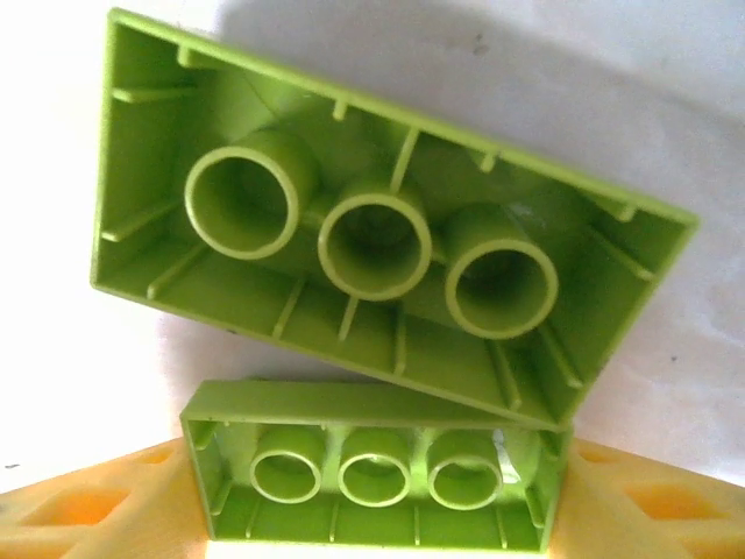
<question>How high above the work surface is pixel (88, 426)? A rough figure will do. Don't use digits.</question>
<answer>zero centimetres</answer>
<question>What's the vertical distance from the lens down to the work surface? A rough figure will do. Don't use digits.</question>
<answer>seven centimetres</answer>
